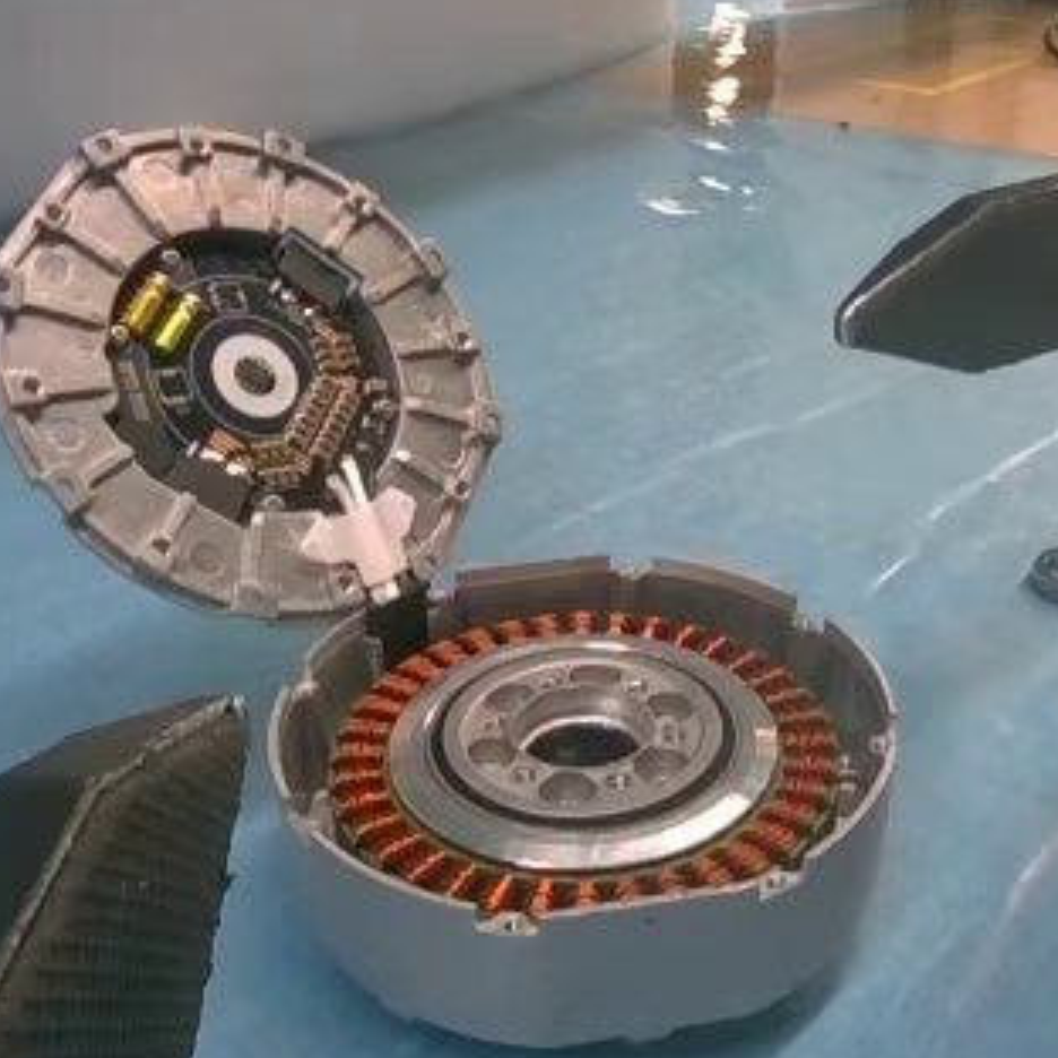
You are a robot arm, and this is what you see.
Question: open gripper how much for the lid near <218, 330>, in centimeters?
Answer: 8.6 cm

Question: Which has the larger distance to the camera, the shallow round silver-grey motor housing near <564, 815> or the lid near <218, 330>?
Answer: the lid

